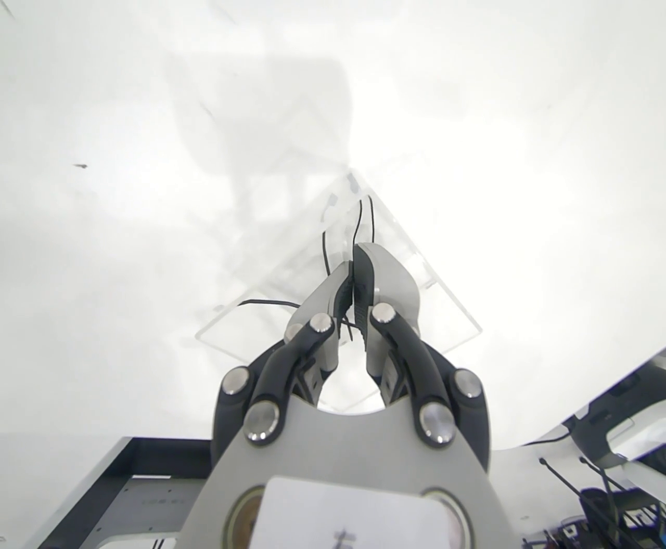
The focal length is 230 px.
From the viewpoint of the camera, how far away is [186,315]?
0.14 meters

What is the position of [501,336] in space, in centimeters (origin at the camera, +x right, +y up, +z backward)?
(12.0, -6.4, -18.6)

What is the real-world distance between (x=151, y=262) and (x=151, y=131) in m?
0.07

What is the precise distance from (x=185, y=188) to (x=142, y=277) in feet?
0.20

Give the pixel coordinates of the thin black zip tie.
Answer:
(359, 218)

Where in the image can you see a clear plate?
(441, 305)

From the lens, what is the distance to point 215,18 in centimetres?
7.9

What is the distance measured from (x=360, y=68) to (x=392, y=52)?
1.3 centimetres

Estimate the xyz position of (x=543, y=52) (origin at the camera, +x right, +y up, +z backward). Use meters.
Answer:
(0.077, 0.082, -0.093)

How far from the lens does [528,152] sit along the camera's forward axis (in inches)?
4.43

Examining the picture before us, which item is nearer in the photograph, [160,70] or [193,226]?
[160,70]

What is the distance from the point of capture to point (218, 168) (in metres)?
0.10

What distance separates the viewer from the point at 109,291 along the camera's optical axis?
129mm

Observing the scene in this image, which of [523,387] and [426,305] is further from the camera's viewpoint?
[523,387]

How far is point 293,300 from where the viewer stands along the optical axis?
0.476 feet

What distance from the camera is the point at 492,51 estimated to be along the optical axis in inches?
3.59

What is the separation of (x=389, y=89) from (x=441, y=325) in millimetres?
151

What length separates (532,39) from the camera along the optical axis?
0.296ft

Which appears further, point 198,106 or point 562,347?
point 562,347
